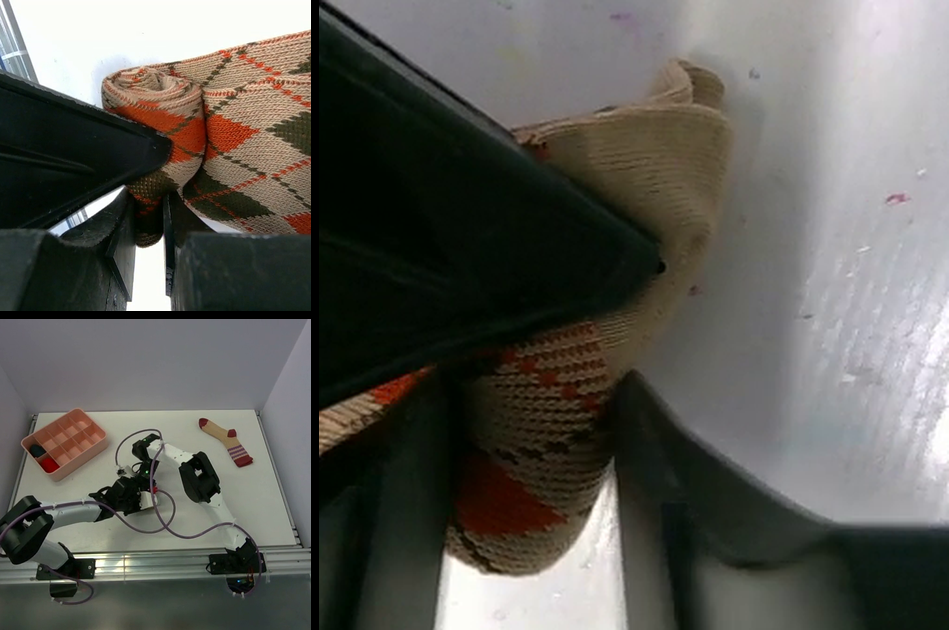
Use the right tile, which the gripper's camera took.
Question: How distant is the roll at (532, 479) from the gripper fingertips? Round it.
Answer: Roughly 0.02 meters.

